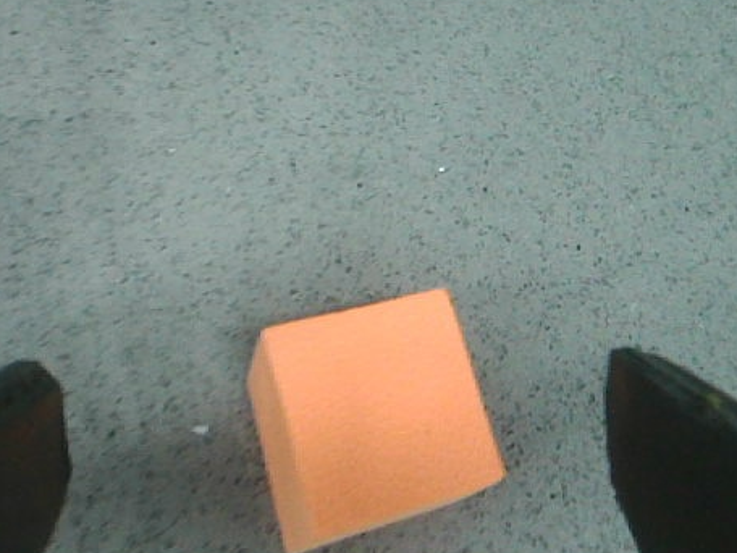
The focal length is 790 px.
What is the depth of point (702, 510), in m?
0.08
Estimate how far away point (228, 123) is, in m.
0.33
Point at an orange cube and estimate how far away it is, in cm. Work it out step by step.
Location: (375, 434)
Endpoints: (333, 312), (398, 519)
Span in pixels = √((398 − 333)² + (519 − 312)²) = 217 px
Physical span ≈ 6.0 cm
Depth = focal length × physical span ÷ span in pixels = 790 × 6.0 ÷ 217 = 21.8 cm
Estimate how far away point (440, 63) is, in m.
0.37
